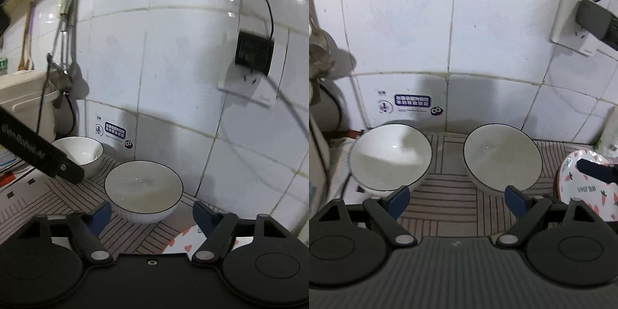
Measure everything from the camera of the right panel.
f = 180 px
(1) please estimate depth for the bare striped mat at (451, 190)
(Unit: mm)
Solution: 262 mm.
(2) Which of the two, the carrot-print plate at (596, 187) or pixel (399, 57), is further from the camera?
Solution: That's the carrot-print plate at (596, 187).
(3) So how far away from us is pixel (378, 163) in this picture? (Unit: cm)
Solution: Pixel (378, 163) sits about 25.8 cm away.
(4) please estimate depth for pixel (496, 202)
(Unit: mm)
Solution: Depth: 259 mm.
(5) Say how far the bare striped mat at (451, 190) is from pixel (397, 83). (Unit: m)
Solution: 0.179 m or so.
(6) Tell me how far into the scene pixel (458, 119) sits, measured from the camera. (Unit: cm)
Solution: Roughly 30.3 cm from the viewpoint.
